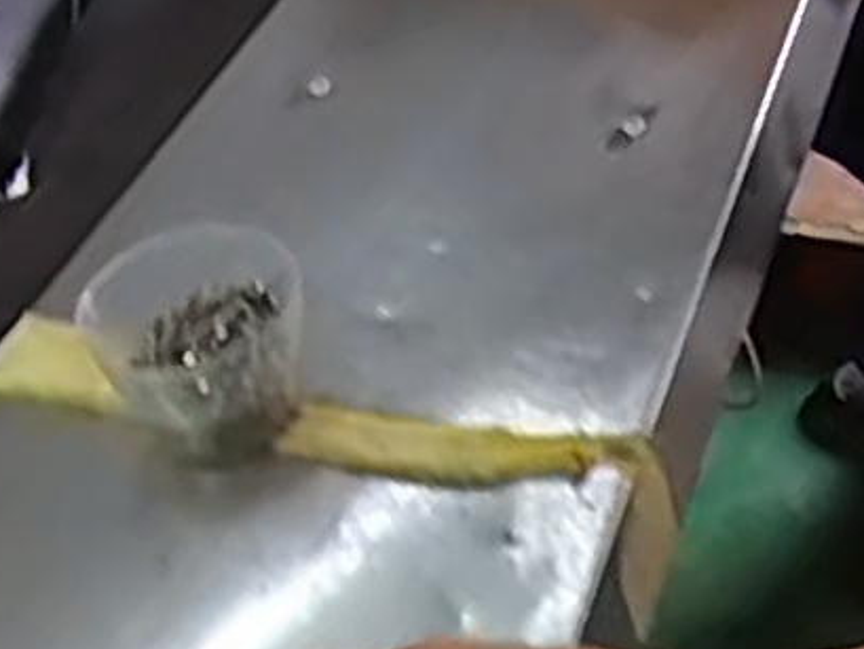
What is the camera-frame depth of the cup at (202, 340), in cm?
45.6
